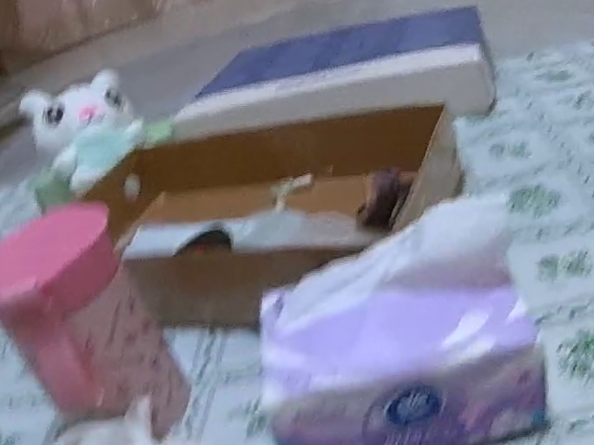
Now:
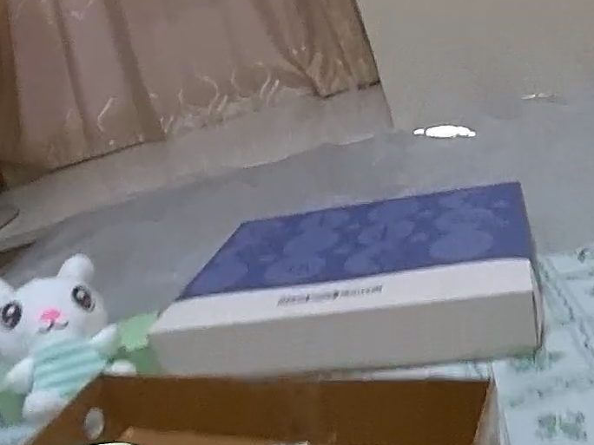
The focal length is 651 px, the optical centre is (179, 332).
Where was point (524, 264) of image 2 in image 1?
[475, 46]
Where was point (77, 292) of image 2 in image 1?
[110, 93]
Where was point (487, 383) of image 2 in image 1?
[443, 106]
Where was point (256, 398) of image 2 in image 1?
[266, 144]
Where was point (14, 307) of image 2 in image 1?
[56, 109]
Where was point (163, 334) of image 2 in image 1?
[183, 121]
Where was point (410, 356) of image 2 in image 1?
hidden
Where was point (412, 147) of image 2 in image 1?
out of view
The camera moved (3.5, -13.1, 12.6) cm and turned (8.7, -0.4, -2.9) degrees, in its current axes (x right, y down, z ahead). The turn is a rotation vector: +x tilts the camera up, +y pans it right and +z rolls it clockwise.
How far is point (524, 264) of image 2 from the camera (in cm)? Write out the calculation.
Same point in image 1: (475, 46)
Lens distortion: too large to triangulate
Estimated depth ≈ 48.0 cm
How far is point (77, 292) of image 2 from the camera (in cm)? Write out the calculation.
Same point in image 1: (110, 93)
Lens distortion: too large to triangulate
Estimated depth ≈ 64.1 cm
